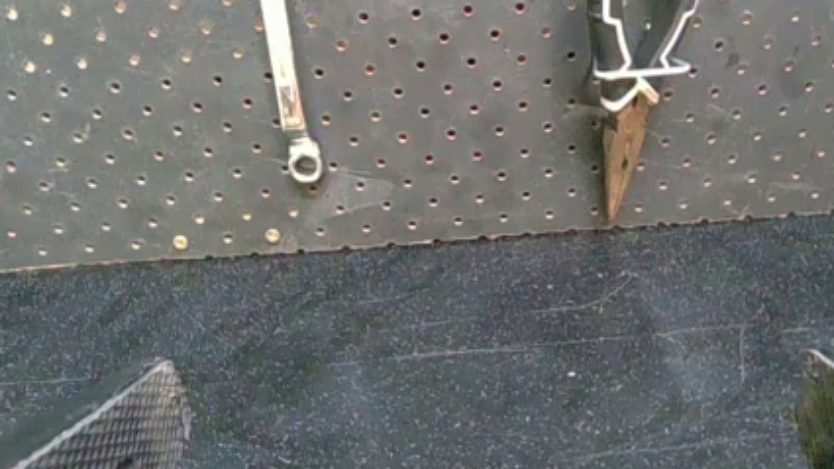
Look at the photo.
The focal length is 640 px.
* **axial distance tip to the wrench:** 23.4 centimetres
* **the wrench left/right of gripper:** Left
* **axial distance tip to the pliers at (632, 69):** 22.8 centimetres
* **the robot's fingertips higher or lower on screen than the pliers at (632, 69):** Lower
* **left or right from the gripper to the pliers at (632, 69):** Right
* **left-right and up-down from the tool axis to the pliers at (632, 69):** Right 6.2 centimetres, down 2.4 centimetres
